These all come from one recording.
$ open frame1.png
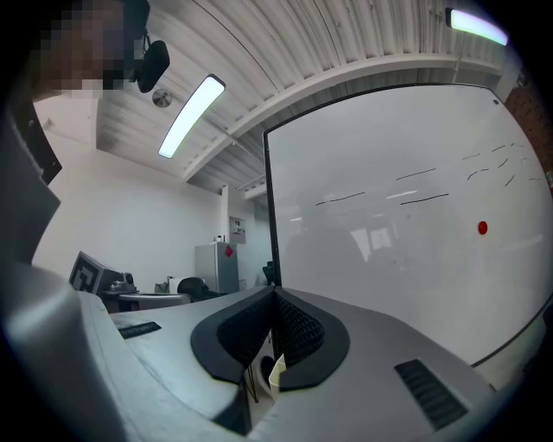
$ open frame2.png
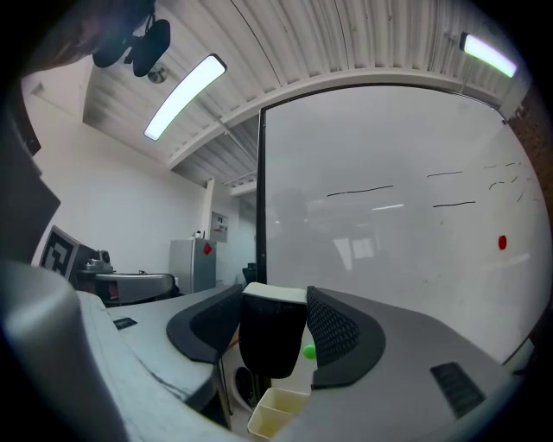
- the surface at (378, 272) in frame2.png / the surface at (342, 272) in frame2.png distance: 0.06 m
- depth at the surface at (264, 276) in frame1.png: 3.64 m
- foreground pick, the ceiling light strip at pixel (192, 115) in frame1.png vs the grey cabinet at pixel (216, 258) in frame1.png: The ceiling light strip
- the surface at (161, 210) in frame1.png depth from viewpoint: 2.05 m
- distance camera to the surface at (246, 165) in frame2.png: 2.72 m
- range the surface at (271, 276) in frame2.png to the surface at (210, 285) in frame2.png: 2.46 m
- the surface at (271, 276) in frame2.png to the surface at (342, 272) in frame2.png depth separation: 0.04 m
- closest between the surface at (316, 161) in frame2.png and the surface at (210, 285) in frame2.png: The surface at (316, 161) in frame2.png
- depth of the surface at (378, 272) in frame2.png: 0.18 m
